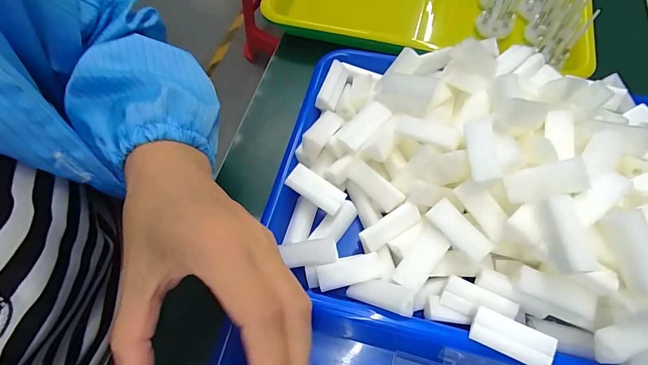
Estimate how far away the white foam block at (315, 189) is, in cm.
28.5
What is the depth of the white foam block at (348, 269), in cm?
26.5
